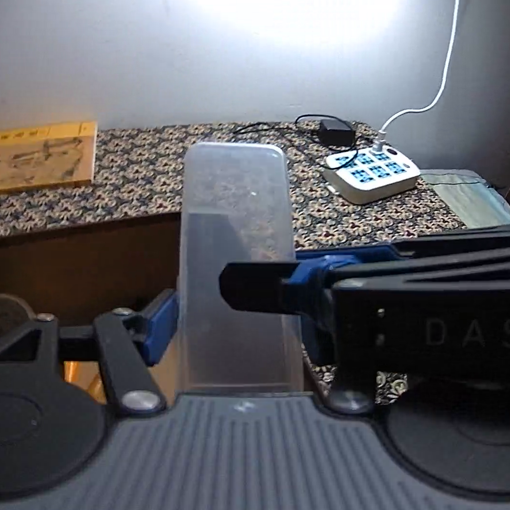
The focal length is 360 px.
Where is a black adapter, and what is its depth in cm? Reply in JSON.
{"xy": [333, 133], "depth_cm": 63.9}
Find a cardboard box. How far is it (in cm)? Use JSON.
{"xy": [80, 272], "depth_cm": 28.8}
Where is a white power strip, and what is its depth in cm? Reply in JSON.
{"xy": [381, 174], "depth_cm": 54.2}
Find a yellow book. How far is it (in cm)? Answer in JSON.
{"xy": [20, 159], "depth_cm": 48.2}
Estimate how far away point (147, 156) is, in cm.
55.6
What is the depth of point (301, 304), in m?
0.102
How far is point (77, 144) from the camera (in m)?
0.532
